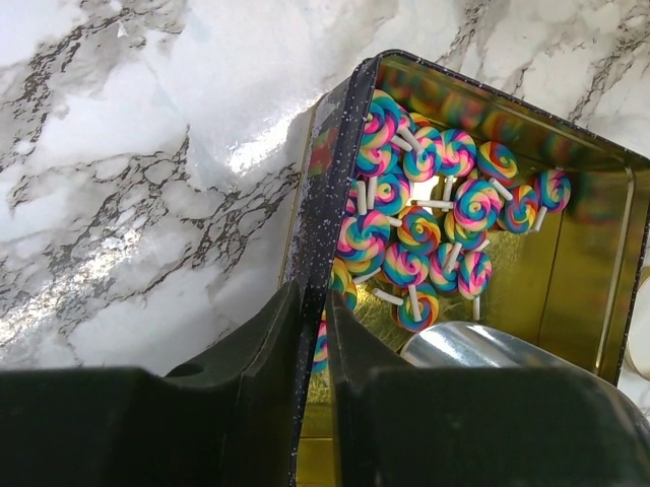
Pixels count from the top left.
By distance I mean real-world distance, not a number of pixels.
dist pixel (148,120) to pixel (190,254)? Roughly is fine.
6cm

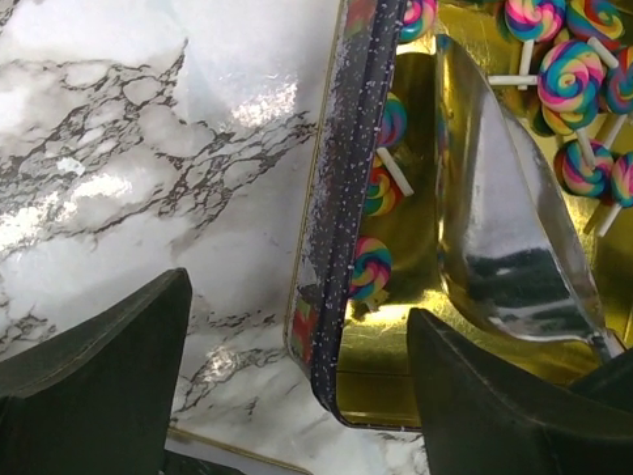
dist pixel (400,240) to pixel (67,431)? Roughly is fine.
15cm

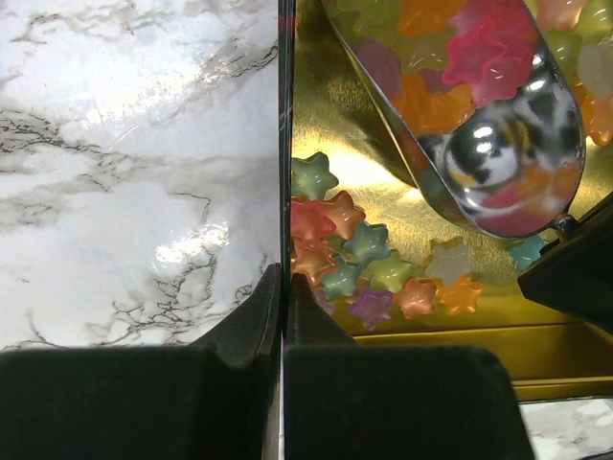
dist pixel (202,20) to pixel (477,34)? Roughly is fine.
10cm

